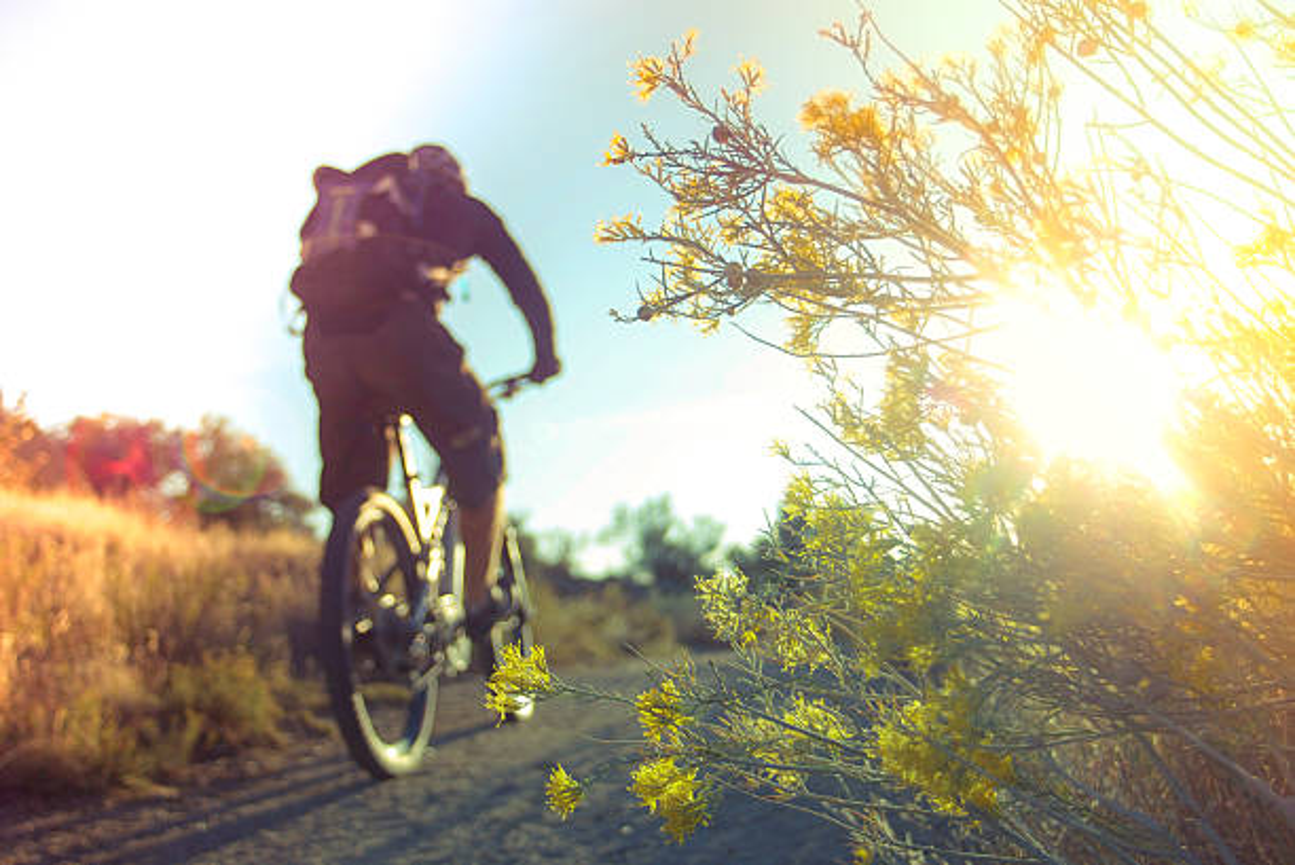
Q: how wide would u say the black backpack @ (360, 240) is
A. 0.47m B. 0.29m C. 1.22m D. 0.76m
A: B
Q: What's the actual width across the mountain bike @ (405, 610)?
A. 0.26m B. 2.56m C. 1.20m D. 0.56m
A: D
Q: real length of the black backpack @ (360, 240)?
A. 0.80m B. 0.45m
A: B
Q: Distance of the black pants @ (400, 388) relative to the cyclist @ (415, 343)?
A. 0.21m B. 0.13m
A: B
